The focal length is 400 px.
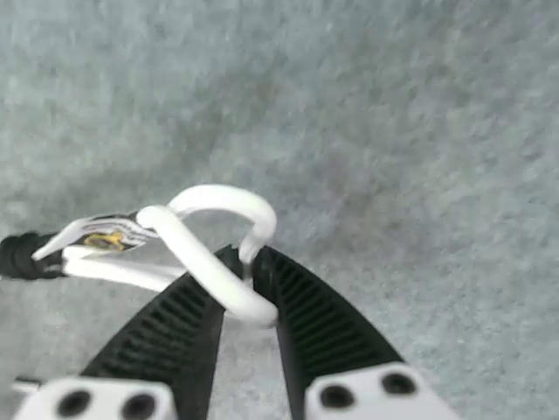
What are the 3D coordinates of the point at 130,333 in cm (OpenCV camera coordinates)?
(-3.2, 2.9, 9.0)

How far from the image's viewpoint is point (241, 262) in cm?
13.0

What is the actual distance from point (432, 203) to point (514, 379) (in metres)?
0.113

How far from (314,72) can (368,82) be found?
0.020m

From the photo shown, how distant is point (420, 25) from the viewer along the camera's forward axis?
0.133 m

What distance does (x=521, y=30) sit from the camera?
0.436ft

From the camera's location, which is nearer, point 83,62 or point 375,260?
point 83,62

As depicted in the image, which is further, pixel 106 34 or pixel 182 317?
pixel 106 34

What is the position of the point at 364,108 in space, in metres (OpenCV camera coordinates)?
(0.033, -0.035, 0.145)

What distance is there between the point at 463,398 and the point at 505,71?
0.534 feet

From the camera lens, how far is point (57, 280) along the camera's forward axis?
17.7 centimetres

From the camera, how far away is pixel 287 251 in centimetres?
16.9

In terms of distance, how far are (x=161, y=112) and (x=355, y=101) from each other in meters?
0.071

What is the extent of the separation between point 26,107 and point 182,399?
0.124 metres

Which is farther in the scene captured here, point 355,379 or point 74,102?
point 74,102

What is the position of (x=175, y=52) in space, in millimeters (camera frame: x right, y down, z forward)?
(-34, -52, 138)

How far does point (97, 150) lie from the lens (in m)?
0.152

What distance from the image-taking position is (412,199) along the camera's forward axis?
0.159m

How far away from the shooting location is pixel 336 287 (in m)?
0.177

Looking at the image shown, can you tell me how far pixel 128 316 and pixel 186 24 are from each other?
5.11 inches

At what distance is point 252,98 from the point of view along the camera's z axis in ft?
0.470

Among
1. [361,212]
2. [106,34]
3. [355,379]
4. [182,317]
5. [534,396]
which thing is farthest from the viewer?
[534,396]

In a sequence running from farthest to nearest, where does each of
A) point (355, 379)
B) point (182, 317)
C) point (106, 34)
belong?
point (106, 34) > point (182, 317) > point (355, 379)
